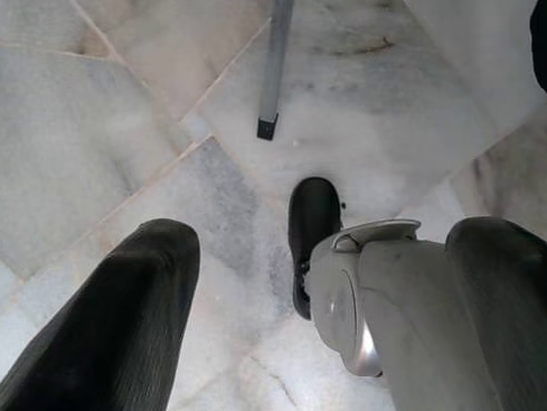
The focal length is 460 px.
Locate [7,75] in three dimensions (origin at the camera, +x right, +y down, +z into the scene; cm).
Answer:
(-35.1, -17.2, 61.9)

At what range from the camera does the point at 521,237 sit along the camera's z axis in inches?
3.23

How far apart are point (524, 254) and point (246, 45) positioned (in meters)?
0.578

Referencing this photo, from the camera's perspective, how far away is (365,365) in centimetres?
27.4

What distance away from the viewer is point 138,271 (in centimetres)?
7.4

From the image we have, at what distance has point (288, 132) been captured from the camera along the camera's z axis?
613 millimetres

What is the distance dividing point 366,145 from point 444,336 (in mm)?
486

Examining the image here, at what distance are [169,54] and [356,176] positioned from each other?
29.8 centimetres

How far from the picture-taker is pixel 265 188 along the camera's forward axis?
0.619m

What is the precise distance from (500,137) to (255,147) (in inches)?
13.35

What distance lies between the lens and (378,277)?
230 mm

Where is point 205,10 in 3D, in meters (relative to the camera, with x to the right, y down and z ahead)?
(-0.089, -0.257, 0.603)

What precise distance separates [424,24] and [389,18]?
0.048 meters

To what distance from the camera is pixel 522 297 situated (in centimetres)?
7.1

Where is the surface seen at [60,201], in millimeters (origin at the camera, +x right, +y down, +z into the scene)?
(-287, -6, 629)

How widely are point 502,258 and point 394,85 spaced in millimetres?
568

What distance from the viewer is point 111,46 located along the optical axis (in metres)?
0.612

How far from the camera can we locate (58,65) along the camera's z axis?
61.6cm
